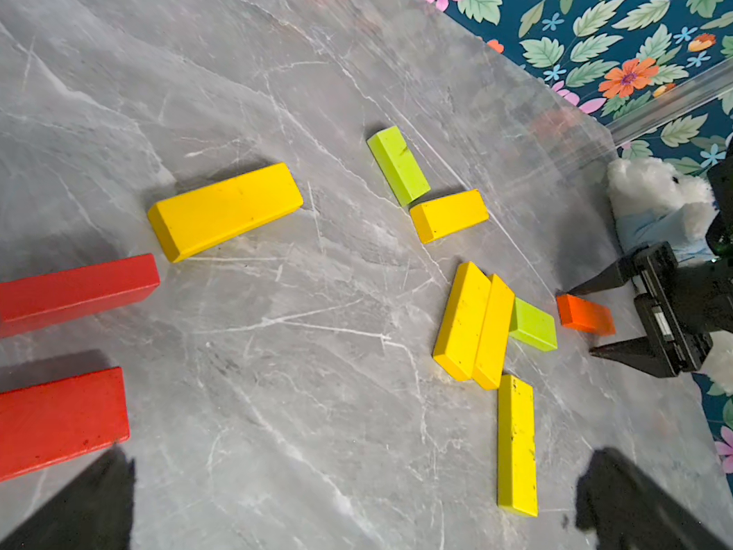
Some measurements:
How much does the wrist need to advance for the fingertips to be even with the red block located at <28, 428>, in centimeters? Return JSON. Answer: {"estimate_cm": 6.4}
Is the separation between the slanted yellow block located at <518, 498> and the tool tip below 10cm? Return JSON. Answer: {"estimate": false}
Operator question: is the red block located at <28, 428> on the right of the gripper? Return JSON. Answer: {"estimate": false}
